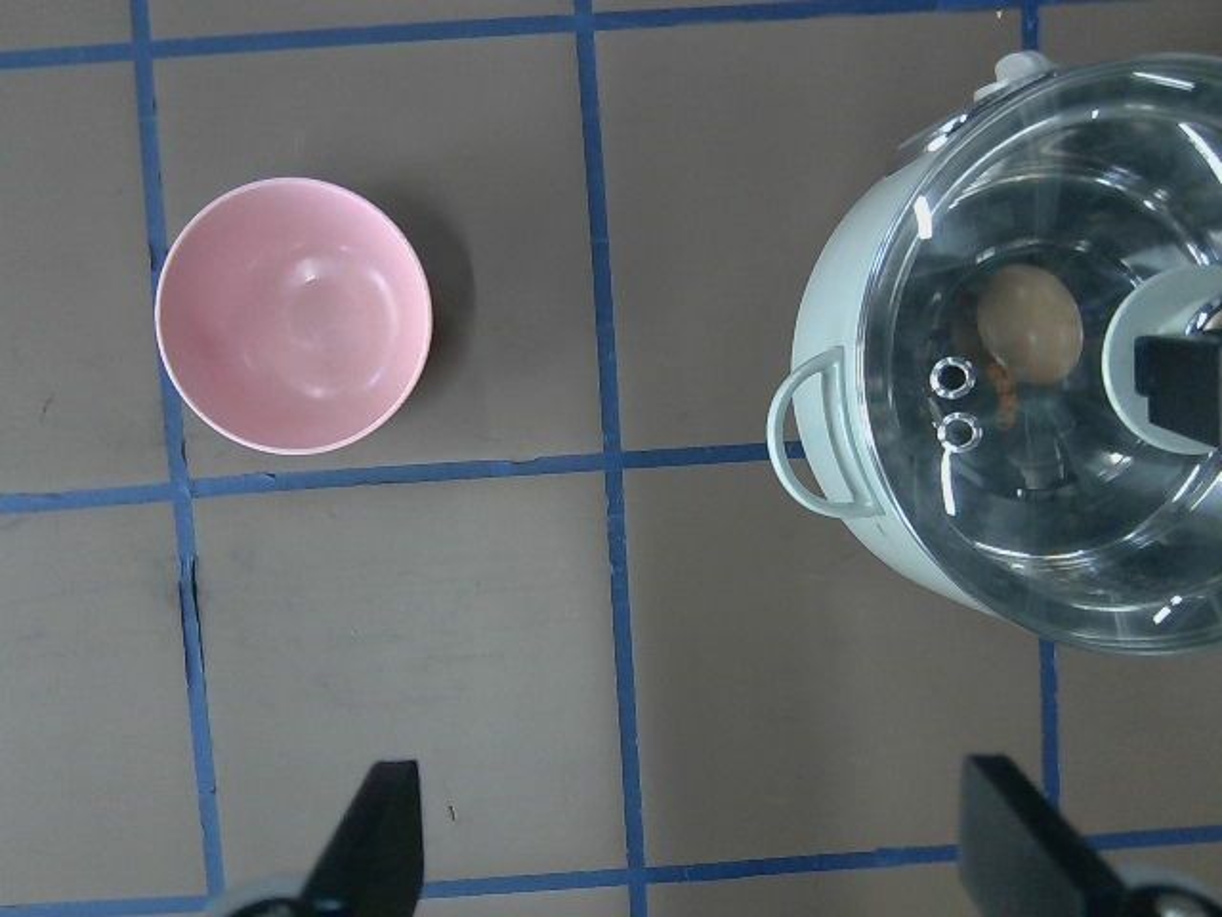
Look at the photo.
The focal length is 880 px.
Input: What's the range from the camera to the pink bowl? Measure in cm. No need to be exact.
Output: 48 cm.
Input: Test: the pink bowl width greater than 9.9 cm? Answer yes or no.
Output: Yes.
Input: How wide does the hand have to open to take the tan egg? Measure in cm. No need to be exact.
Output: 6 cm.
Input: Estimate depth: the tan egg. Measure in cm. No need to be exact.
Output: 41 cm.
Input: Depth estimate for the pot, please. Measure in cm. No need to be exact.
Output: 43 cm.
